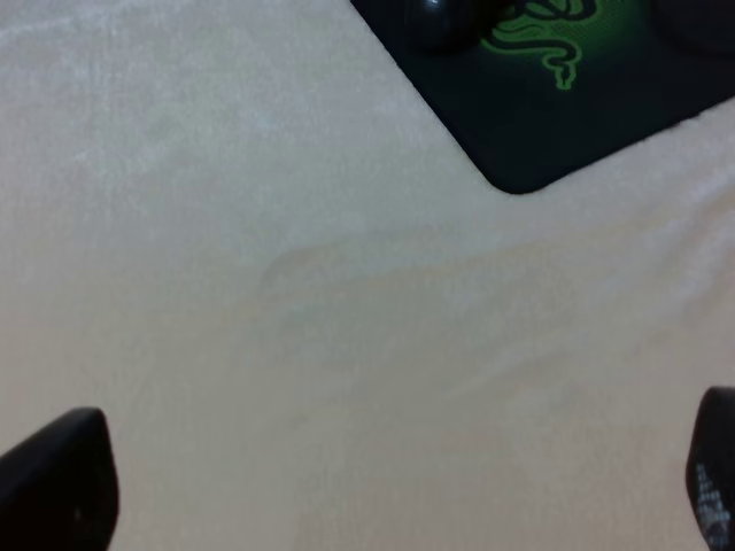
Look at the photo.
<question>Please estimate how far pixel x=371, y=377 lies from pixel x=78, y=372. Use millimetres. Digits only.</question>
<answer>152</answer>
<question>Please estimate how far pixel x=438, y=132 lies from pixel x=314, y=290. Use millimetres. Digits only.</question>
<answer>136</answer>
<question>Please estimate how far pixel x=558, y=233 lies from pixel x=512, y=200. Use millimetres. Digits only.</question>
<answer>34</answer>
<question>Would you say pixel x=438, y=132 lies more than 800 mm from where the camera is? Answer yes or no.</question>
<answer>no</answer>
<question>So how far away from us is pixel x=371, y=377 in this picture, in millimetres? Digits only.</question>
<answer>362</answer>
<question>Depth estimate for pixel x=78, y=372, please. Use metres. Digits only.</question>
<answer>0.366</answer>
